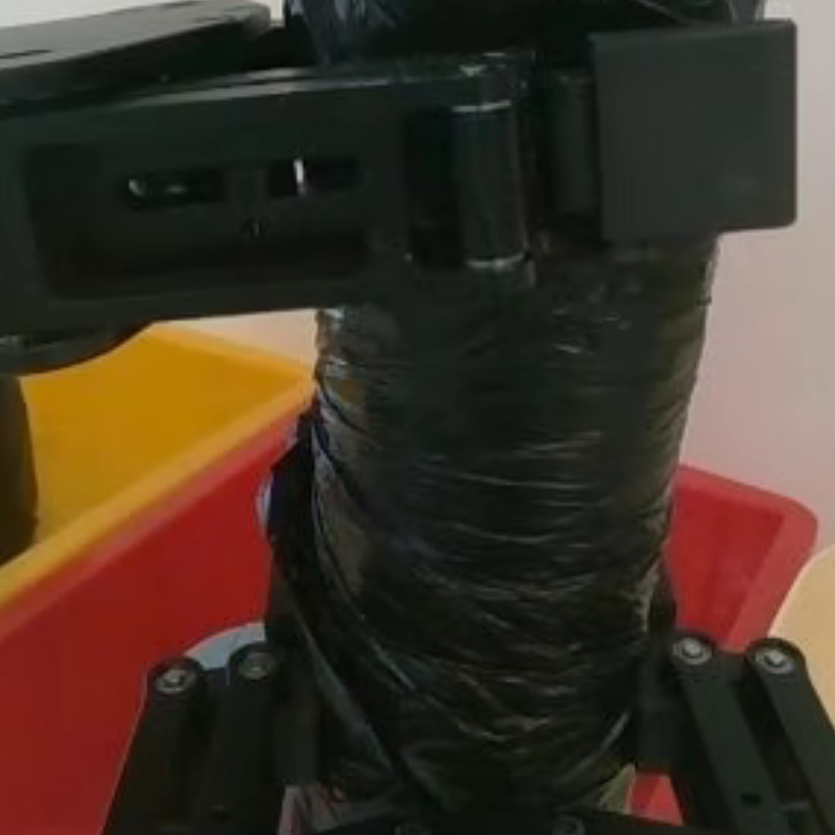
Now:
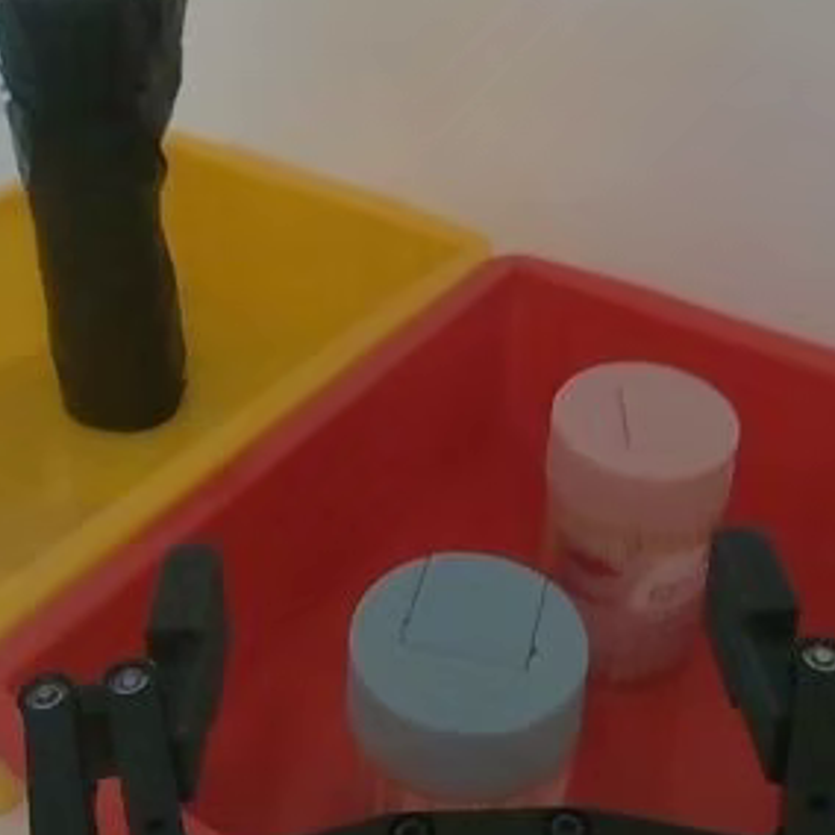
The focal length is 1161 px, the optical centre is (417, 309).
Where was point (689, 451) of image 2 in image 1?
hidden
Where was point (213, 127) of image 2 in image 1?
hidden
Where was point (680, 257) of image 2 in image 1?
hidden
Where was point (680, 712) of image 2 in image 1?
hidden
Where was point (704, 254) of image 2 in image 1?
hidden
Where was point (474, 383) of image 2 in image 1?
hidden
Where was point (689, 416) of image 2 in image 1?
hidden
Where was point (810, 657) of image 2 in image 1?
on the gripper
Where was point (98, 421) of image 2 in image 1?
out of view
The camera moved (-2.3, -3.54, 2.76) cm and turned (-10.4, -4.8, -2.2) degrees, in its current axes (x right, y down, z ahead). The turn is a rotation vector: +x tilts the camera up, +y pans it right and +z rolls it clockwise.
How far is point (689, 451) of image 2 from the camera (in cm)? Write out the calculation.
Match in image 1: hidden, so can't triangulate
Estimated depth ≈ 31.8 cm
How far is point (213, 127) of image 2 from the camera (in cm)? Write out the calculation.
Match in image 1: hidden, so can't triangulate
Estimated depth ≈ 58.7 cm
